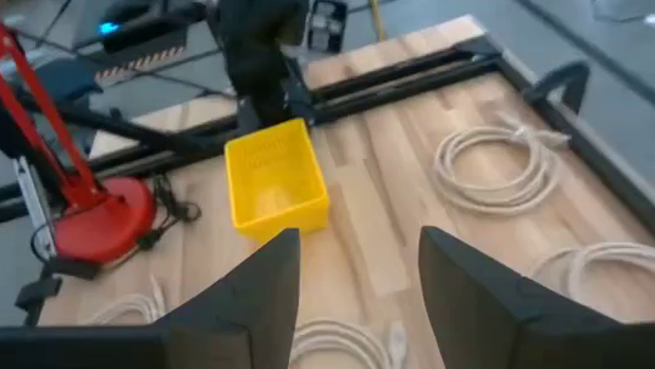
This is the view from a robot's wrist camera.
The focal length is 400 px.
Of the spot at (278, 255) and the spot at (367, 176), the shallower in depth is the spot at (278, 255).
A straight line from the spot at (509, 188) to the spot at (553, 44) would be 192.4 cm long.
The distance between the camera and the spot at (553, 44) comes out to 200.8 cm.
